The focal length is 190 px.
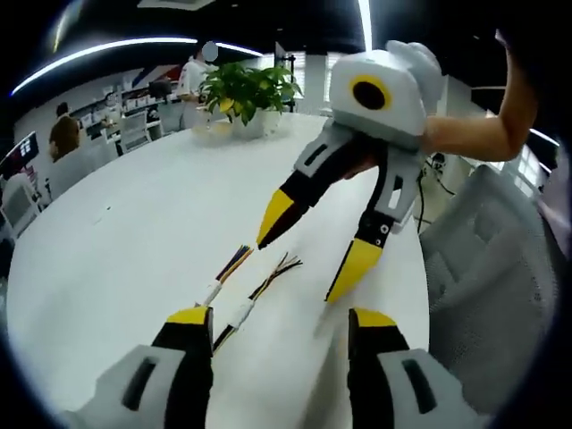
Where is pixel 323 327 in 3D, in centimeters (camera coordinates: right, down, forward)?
(3.6, 9.9, 15.5)

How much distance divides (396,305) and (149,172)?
625 millimetres

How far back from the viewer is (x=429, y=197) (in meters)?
2.252

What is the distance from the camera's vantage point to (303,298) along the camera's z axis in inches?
7.13

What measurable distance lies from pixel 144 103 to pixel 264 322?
6244mm

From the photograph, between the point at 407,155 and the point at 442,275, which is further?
the point at 442,275

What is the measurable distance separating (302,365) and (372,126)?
0.657ft

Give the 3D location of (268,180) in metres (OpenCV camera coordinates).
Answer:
(-0.033, -0.087, 0.388)

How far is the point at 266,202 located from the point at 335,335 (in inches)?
9.22

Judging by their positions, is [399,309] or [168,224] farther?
[168,224]

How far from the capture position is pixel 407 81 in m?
0.073

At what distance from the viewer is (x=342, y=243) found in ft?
0.809

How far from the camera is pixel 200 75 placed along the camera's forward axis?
3.603ft

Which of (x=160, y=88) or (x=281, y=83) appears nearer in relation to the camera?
(x=281, y=83)

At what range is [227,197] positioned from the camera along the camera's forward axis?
32.6cm

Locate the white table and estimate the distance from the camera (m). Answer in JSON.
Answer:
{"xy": [134, 241], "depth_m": 0.223}

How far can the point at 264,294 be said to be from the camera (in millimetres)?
183

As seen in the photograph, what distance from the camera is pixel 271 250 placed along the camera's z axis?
0.232 m
